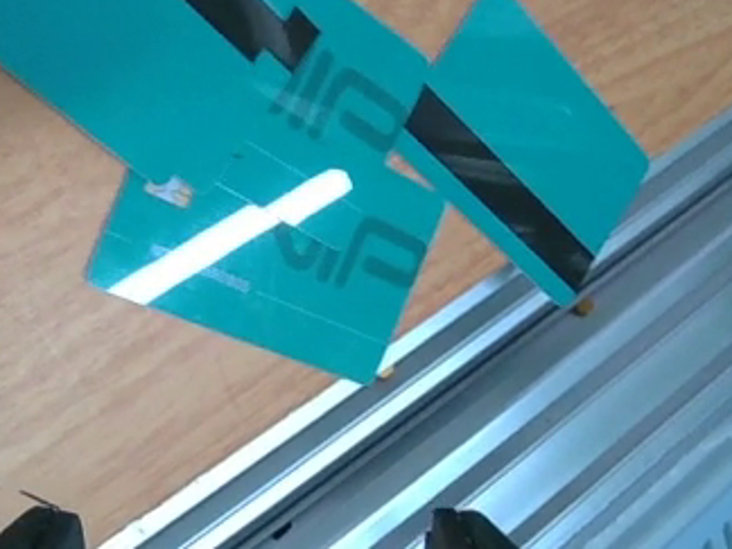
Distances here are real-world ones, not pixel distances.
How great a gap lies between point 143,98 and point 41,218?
3.3cm

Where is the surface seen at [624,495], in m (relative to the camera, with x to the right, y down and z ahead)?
(0.083, 0.072, 0.303)

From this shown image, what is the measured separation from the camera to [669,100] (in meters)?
0.282

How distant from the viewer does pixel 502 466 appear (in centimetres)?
27.1

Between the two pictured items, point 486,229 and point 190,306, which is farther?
point 486,229

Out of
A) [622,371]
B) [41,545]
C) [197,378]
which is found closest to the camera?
[41,545]

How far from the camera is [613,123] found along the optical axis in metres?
0.269

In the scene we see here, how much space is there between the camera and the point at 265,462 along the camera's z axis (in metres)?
0.224

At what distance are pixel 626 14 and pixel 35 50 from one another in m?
0.172

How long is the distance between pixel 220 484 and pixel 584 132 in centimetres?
14.2

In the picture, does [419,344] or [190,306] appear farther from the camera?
[419,344]

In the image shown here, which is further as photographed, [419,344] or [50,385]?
[419,344]

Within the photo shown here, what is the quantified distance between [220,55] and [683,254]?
0.579ft

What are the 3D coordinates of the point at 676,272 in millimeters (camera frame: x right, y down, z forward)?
(98, -1, 298)

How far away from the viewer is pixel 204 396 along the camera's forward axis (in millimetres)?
208

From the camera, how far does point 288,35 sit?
0.657 feet

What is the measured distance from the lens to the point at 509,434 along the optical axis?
0.270m

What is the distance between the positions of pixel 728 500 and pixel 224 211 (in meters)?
0.228

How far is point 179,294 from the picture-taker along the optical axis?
198mm

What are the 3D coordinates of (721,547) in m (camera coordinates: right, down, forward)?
(0.126, 0.097, 0.337)

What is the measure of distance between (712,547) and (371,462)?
156mm

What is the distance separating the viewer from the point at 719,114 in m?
0.297

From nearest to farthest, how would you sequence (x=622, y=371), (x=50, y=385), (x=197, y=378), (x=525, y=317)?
(x=50, y=385), (x=197, y=378), (x=525, y=317), (x=622, y=371)
